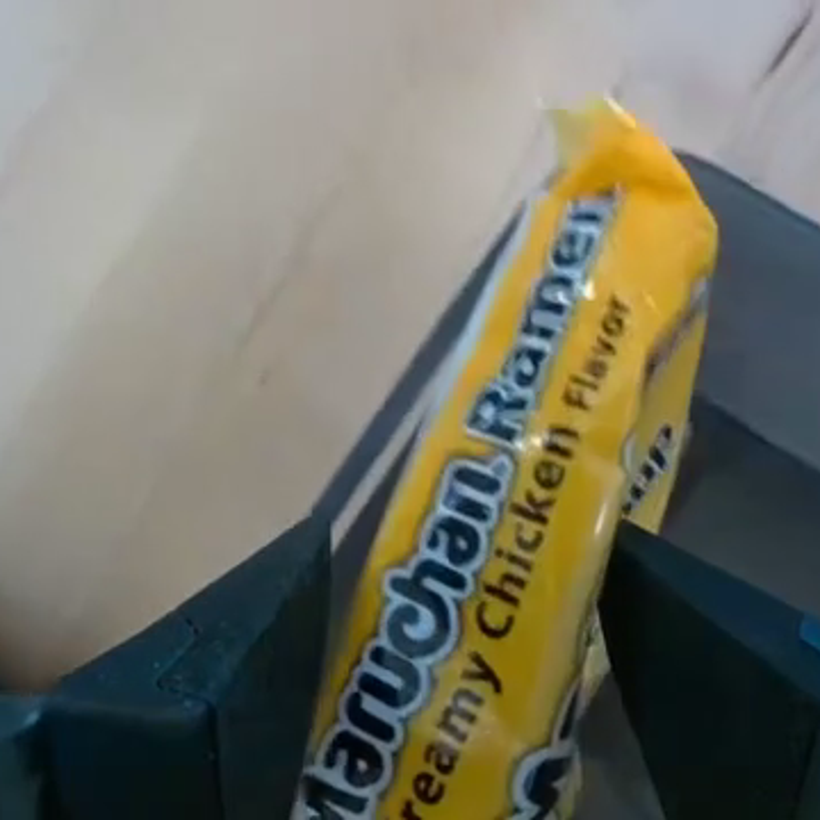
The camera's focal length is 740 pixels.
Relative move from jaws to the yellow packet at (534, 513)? Right 0.007 m, then up 0.015 m, then back 0.019 m.
